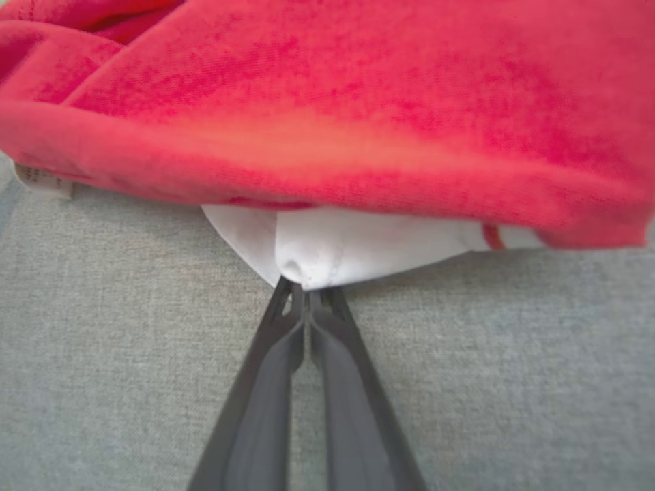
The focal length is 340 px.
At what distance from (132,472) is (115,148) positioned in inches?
4.01

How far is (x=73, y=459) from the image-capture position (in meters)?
0.109

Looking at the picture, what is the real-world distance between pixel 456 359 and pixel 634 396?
0.036 m

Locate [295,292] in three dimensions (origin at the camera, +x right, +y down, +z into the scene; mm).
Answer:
(-8, 12, 87)

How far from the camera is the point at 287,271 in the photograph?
3.37 inches

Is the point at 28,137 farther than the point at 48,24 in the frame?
No

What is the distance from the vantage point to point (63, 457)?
0.110 meters

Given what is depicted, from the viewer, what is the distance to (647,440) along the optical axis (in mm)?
74

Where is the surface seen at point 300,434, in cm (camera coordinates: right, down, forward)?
(-0.7, 5.1, 9.1)

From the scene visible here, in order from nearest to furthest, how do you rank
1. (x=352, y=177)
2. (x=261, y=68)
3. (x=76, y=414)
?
(x=352, y=177) → (x=261, y=68) → (x=76, y=414)

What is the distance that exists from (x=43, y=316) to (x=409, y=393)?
0.453ft

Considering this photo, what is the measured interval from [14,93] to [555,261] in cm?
18.7

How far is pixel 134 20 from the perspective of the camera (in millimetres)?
128

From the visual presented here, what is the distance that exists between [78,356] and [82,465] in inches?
1.48

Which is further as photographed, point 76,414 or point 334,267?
point 76,414

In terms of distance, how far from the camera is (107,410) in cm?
10.7

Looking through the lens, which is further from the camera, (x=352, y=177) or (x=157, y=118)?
(x=157, y=118)

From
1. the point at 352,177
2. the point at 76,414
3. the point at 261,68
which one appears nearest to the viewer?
the point at 352,177

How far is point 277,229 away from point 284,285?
1.5 centimetres

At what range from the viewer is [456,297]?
0.294 ft

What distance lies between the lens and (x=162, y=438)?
0.100 metres

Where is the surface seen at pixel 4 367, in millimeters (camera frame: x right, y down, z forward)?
(-132, 50, 122)

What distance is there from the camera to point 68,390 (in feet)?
0.368
